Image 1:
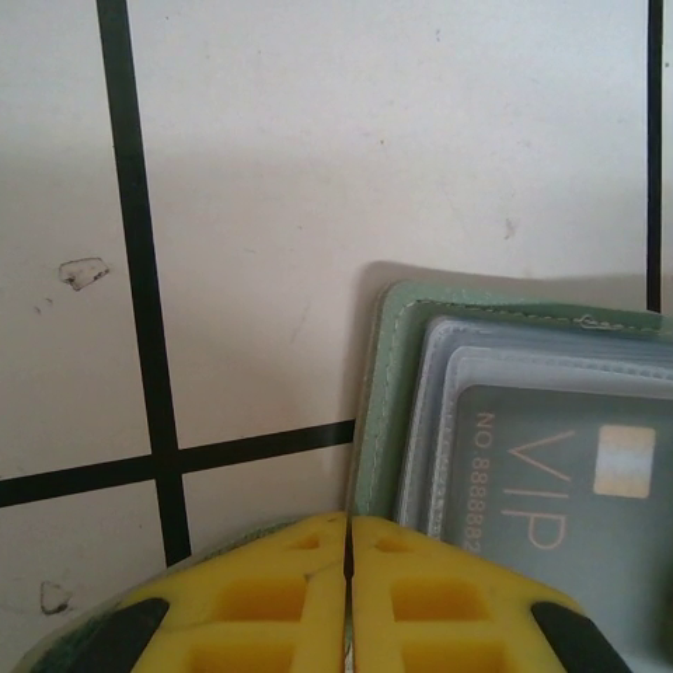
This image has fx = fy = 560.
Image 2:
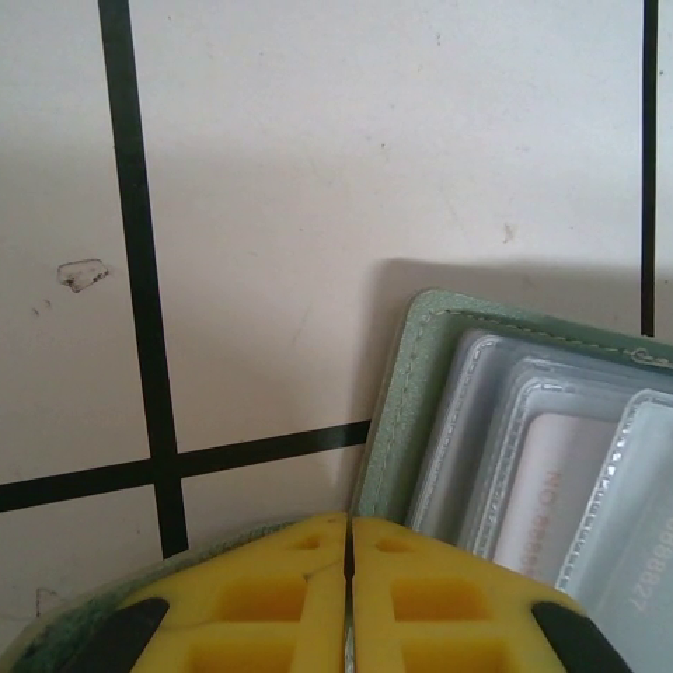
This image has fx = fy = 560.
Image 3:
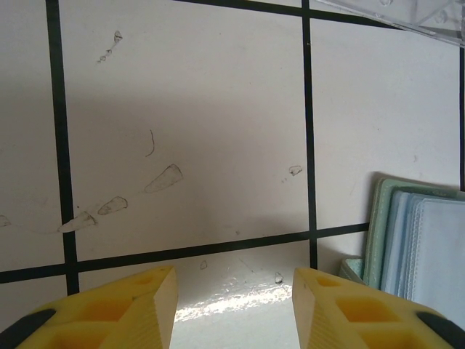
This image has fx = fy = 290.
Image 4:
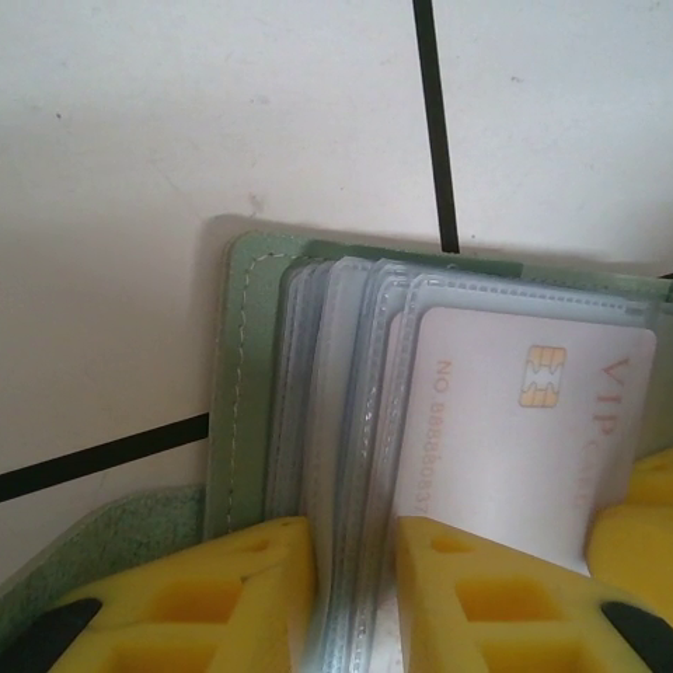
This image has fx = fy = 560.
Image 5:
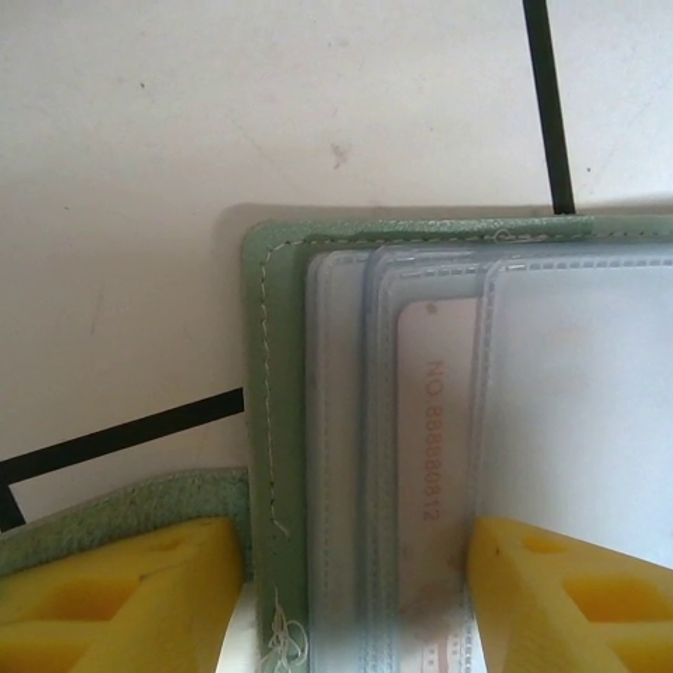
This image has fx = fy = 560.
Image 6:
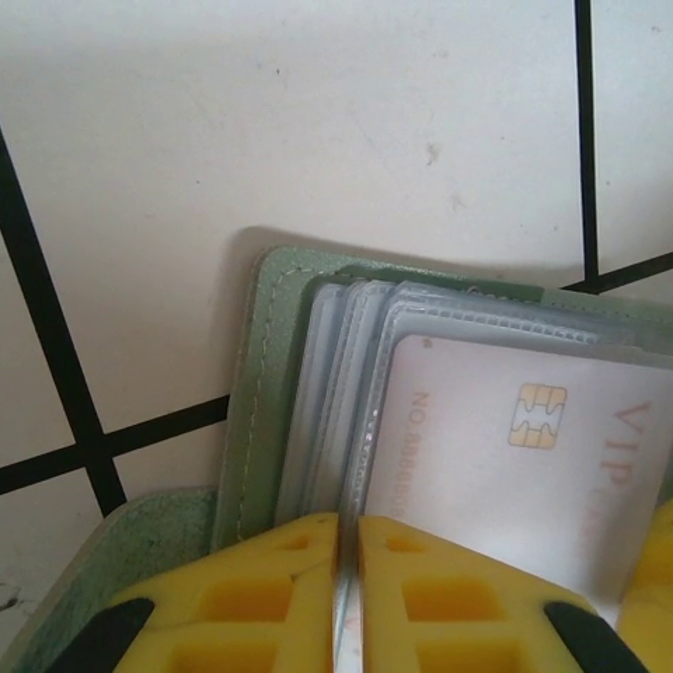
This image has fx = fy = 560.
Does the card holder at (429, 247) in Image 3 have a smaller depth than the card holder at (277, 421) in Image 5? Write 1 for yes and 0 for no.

0

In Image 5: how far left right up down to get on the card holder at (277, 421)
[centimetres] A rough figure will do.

left by 1 centimetre / up by 2 centimetres

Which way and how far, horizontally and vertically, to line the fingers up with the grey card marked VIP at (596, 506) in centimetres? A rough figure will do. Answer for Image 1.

right by 4 centimetres / up by 0 centimetres

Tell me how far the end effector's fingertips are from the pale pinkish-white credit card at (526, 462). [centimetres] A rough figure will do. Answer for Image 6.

approx. 3 centimetres

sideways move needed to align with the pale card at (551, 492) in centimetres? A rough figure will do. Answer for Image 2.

right by 3 centimetres

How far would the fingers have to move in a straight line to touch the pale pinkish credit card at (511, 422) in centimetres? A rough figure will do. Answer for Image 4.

approx. 4 centimetres

